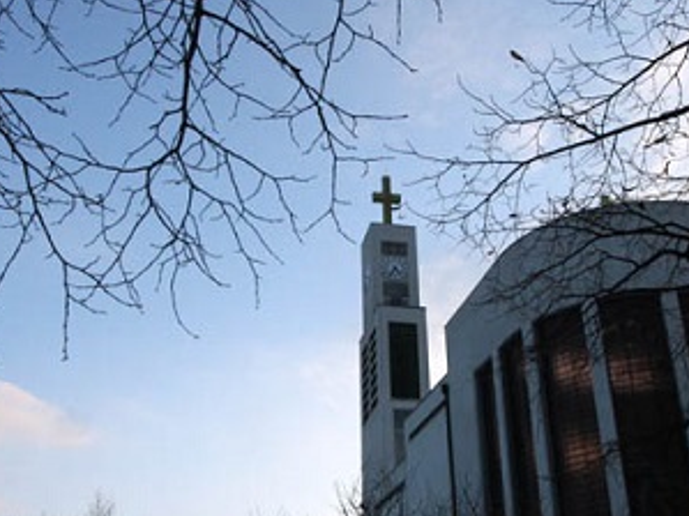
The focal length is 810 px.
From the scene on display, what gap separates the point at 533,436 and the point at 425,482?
9327 mm

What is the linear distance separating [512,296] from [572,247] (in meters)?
0.38

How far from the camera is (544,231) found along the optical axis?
4171mm

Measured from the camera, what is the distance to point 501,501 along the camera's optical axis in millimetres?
27679

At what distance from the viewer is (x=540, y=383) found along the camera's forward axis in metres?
25.8

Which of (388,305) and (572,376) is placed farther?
(388,305)

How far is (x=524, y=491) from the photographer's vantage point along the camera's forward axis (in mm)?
27157

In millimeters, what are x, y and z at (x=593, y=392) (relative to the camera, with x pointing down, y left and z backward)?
(4303, -7813, -25402)

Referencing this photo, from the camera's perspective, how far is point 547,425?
2483 centimetres

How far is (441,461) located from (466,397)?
372 centimetres

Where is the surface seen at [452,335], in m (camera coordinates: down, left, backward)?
(3.27, -4.46, -33.31)

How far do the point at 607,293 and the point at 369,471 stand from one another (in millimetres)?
40534

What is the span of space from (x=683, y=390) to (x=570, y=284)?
2189 cm

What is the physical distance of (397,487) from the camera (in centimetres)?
3863

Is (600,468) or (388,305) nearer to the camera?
(600,468)

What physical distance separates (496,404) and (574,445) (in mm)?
3849

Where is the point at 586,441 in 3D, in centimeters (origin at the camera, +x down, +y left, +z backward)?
(585, -763, -2546)

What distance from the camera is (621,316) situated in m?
4.95

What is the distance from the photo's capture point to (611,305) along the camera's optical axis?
14.7 ft

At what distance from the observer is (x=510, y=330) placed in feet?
94.1
